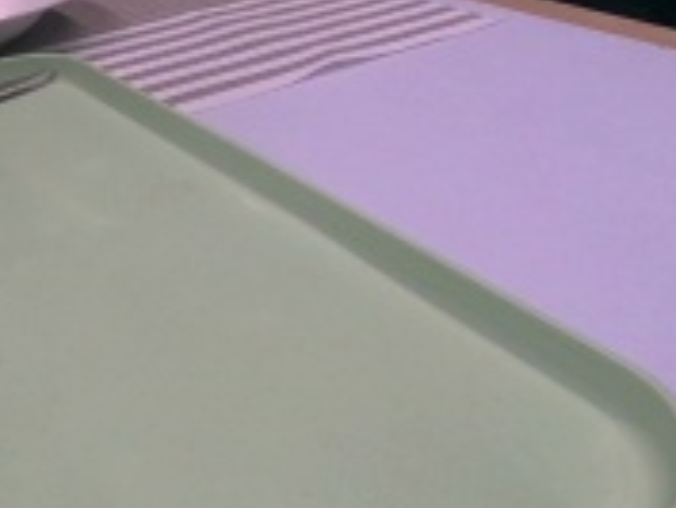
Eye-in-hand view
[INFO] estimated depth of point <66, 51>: 46.5 centimetres
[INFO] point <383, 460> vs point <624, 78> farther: point <624, 78>
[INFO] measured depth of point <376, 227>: 27.6 centimetres
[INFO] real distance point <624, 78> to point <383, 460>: 30.6 centimetres
